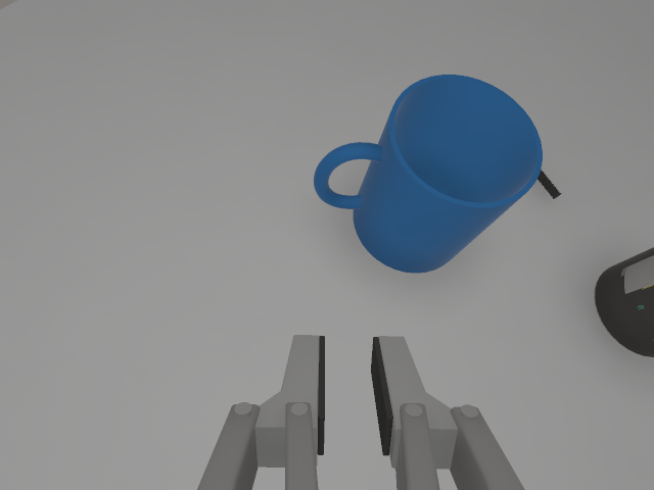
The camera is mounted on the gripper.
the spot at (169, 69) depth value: 371 millimetres
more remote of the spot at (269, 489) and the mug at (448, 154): The mug at (448, 154)
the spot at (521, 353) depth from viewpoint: 316 millimetres
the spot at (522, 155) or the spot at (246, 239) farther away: The spot at (246, 239)
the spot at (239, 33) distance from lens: 397 millimetres
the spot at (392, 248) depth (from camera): 301 millimetres
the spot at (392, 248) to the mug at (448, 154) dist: 88 millimetres
